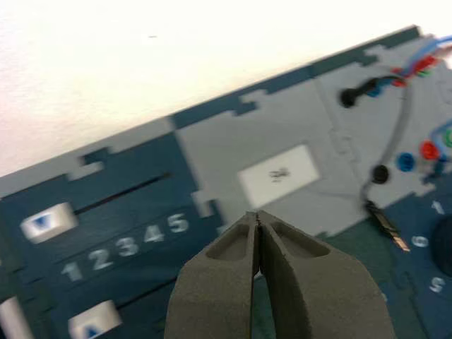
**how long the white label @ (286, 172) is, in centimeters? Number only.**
5.0

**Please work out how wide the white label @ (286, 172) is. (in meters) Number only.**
0.025

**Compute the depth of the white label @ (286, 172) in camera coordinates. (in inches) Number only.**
7.7

